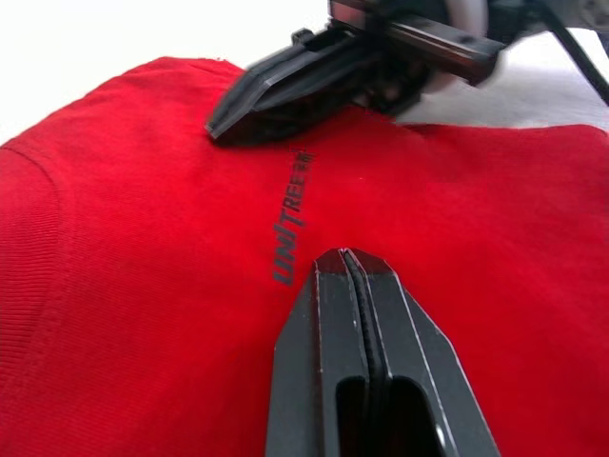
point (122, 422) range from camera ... 74 mm
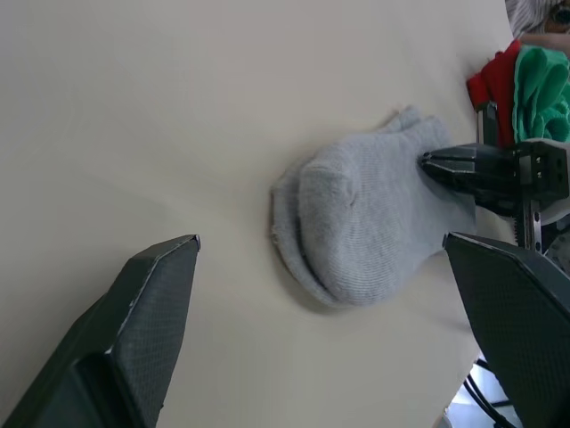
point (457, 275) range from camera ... 96 mm
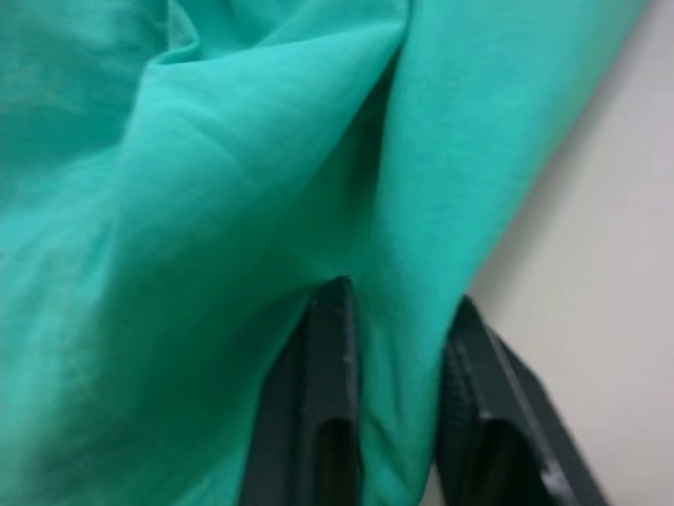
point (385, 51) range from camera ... 79 mm
